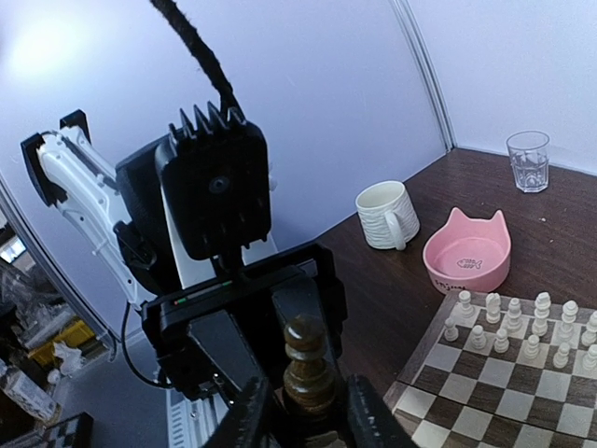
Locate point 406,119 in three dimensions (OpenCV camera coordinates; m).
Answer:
(0.264, -0.260, 0.757)

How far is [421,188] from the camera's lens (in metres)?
0.663

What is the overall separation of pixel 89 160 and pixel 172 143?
0.272m

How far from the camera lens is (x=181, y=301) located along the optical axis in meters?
0.135

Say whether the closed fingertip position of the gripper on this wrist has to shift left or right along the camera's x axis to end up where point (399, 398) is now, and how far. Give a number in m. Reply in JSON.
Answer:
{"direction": "right", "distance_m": 0.095}

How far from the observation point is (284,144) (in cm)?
66.2

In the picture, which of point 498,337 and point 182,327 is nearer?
point 182,327

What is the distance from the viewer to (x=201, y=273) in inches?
5.74

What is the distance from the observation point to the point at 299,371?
0.269ft

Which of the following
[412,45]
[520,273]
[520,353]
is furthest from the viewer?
[412,45]

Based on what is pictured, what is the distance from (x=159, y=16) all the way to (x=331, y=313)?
2.055 feet

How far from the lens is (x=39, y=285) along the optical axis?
726mm

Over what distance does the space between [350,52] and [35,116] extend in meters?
0.693

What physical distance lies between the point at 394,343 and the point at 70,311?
2.494ft

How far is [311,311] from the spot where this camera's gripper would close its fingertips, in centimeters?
3.8

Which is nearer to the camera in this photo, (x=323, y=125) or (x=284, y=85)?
(x=284, y=85)

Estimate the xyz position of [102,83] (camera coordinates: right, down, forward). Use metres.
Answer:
(-0.386, -0.264, 0.484)

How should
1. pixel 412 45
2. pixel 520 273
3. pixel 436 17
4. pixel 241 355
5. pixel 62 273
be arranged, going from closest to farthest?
pixel 241 355 < pixel 520 273 < pixel 62 273 < pixel 436 17 < pixel 412 45

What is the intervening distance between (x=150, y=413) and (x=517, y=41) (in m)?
0.938

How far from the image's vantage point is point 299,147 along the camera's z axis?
678mm

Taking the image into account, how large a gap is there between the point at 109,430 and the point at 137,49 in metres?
0.699

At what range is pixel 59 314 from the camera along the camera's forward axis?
0.634 metres

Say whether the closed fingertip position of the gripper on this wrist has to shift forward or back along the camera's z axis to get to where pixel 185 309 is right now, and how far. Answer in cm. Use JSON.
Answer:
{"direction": "forward", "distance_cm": 3.6}

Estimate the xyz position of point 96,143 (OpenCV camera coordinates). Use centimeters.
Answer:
(-40.1, -15.1, 51.3)

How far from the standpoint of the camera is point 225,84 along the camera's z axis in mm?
109

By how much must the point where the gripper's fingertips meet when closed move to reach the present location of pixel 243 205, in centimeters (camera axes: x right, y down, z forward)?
(-2.2, -6.0, 1.6)

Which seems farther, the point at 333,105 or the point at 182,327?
the point at 333,105
